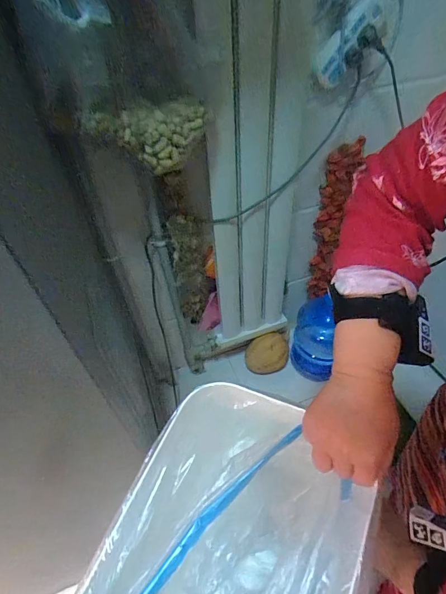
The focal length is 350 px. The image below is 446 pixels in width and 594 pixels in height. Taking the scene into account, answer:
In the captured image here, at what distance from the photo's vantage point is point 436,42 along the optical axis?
2.746 feet

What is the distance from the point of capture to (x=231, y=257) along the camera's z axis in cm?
102.0

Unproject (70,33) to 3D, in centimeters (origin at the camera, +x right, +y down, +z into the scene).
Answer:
(-18.9, -32.6, 43.2)

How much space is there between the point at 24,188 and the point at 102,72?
1.045 ft

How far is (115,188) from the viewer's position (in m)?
0.73

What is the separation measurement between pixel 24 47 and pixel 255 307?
0.92 meters

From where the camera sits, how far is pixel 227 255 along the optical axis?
1010 mm

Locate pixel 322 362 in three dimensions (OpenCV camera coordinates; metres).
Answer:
(0.357, 0.235, 1.251)

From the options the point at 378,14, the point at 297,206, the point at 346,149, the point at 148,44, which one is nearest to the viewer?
the point at 148,44

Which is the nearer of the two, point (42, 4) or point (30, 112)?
point (42, 4)

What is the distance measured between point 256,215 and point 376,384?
66.9cm

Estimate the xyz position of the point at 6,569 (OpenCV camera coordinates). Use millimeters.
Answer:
(-575, 725, 927)

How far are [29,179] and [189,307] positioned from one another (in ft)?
1.78

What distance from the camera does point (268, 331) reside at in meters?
1.28

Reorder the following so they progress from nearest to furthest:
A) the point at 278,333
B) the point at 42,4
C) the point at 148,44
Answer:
the point at 42,4, the point at 148,44, the point at 278,333

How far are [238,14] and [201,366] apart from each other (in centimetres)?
107.3

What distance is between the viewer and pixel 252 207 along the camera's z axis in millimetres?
869

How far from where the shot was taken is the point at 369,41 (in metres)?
0.74

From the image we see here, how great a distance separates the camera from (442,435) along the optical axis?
0.52 meters

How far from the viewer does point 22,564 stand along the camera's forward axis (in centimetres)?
94.8

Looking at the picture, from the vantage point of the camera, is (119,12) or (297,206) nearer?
(119,12)

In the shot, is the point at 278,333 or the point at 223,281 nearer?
the point at 223,281
